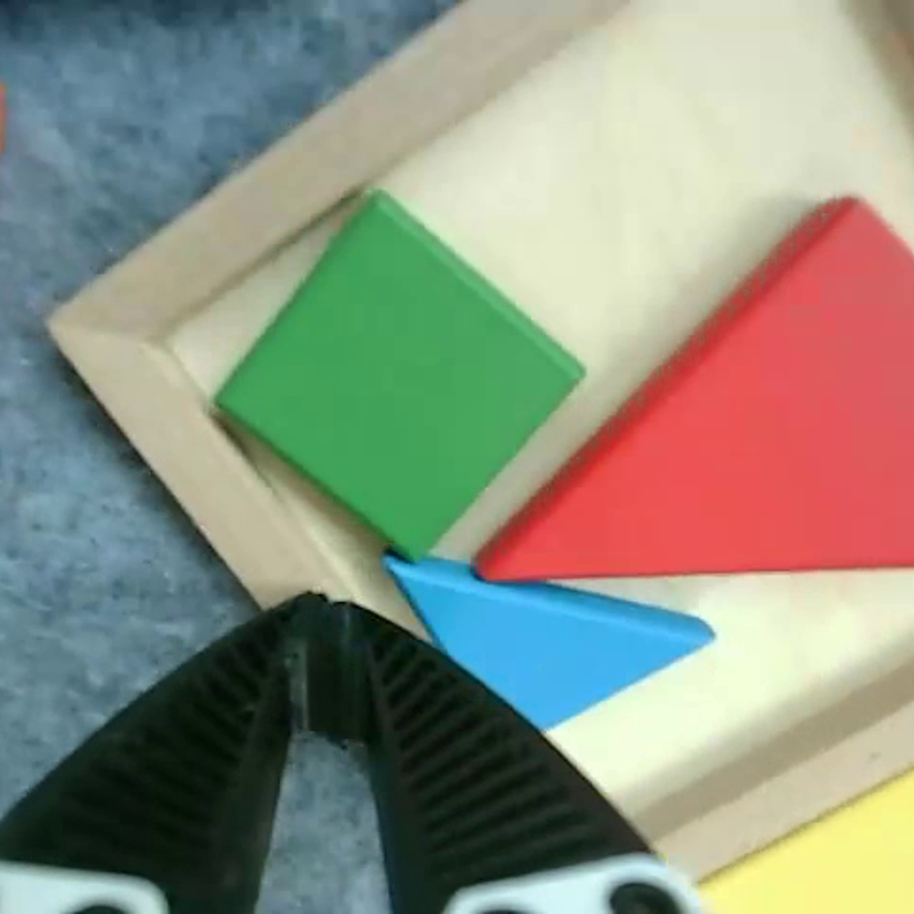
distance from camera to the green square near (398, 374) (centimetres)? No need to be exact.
11 centimetres
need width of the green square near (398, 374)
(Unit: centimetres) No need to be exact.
4 centimetres
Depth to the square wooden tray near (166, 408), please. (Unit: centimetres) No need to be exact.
12 centimetres
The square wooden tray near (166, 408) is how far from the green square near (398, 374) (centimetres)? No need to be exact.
3 centimetres
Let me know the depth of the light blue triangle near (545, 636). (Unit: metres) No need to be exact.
0.12 metres
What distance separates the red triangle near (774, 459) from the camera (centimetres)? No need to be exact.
11 centimetres
